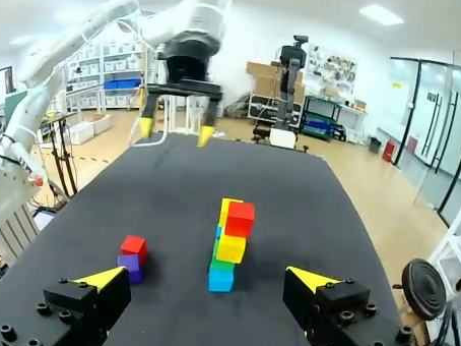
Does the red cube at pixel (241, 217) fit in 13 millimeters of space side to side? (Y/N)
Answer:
N
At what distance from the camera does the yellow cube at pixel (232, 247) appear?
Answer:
243 millimeters
